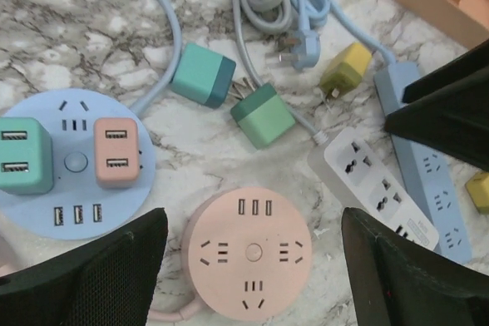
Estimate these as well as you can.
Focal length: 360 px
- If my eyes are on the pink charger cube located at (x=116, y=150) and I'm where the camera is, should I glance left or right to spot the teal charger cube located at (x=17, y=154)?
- Left
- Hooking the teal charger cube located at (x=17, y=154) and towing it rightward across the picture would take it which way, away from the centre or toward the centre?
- Toward the centre
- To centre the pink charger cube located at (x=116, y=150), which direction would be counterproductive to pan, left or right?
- Right
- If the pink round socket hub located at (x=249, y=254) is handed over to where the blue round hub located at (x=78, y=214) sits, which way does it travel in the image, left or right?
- Left
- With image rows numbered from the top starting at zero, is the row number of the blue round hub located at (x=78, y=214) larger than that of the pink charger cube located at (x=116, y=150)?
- Yes
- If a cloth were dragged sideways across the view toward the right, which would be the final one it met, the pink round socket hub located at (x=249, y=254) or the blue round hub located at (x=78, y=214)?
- The pink round socket hub
